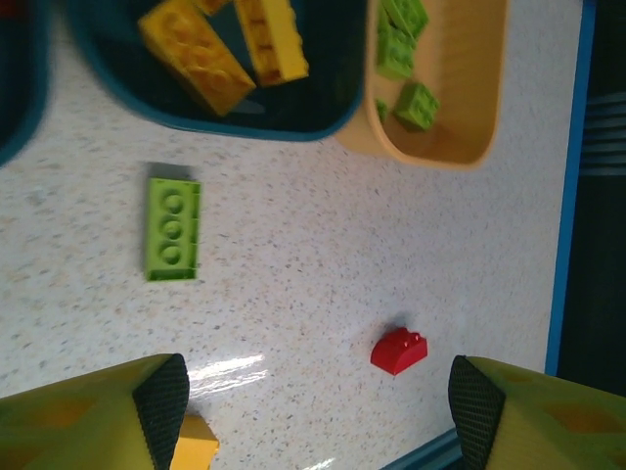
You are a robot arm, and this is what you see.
Held up as a printed transparency and seen from its reverse side, which side of the orange-yellow plastic lego brick seen at (179, 36) would the red lego seen at (401, 348) be on, right or left? Left
From the camera's view, to catch the red lego seen at (401, 348) before it topples sideways into the orange-yellow plastic lego brick seen at (179, 36), put the support on its right or left side? Left
If a depth cutoff kept only the closer of the orange-yellow plastic lego brick seen at (179, 36) and the red lego seen at (401, 348), would the orange-yellow plastic lego brick seen at (179, 36) be cut out? No
A horizontal line sweeps down the photo from the top edge. Which of the orange-yellow plastic lego brick seen at (179, 36) or the red lego seen at (401, 348) does it touch first? The orange-yellow plastic lego brick
